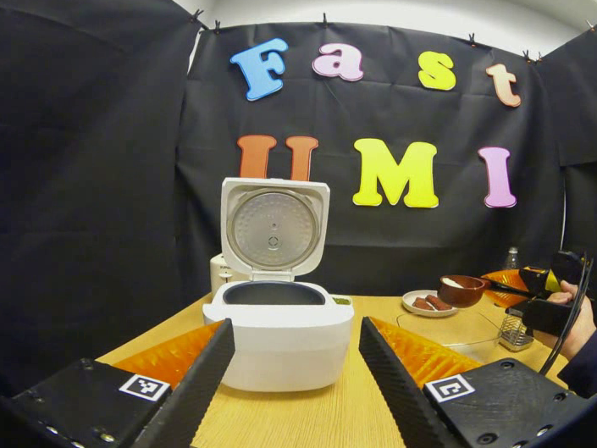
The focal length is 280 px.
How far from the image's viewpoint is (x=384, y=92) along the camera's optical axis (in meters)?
0.98

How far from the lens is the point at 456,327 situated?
0.60m

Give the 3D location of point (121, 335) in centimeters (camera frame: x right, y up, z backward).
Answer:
(-64.5, -47.5, -75.0)

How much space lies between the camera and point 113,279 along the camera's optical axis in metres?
0.75

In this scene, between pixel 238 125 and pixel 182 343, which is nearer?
pixel 182 343

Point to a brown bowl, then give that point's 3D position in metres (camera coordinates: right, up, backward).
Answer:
(461, 290), at (0.242, -0.117, -0.340)

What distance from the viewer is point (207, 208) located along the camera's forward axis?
1.04m

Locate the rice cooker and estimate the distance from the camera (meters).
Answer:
(279, 319), 0.338 meters

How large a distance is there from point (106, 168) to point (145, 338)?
604mm

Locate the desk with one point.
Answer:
(309, 421)

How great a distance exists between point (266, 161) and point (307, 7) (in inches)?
41.65

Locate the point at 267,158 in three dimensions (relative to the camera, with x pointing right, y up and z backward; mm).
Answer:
(-125, 291, -1034)

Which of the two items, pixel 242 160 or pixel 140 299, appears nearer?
pixel 140 299

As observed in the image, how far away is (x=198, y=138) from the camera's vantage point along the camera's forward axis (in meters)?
1.01

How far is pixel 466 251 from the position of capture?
96.3 centimetres

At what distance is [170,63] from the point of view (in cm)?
84.3

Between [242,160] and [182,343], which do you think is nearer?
[182,343]

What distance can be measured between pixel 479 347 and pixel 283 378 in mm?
475

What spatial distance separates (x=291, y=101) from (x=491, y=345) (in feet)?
3.86

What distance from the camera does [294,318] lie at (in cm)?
34.6
